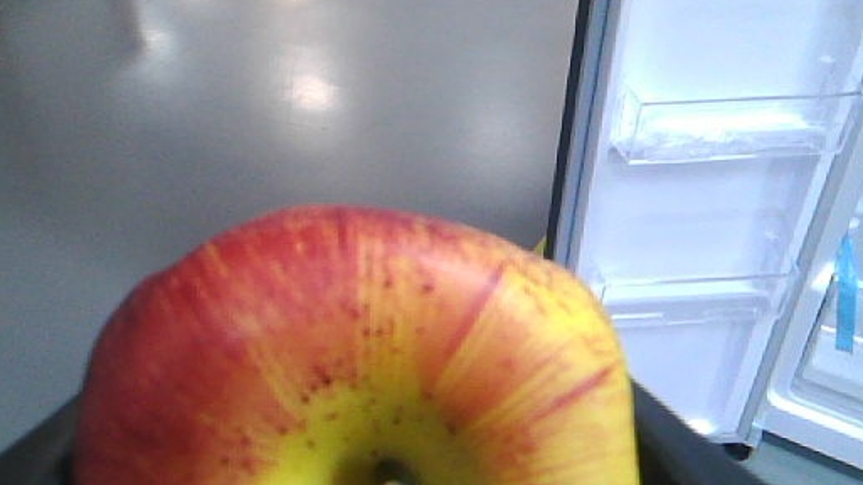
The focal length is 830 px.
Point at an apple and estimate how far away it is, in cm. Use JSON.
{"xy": [354, 433], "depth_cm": 8.9}
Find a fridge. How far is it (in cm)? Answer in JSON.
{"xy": [732, 209], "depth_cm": 115.3}
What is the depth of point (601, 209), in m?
1.128
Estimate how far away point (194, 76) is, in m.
2.798
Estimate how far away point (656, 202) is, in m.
1.135
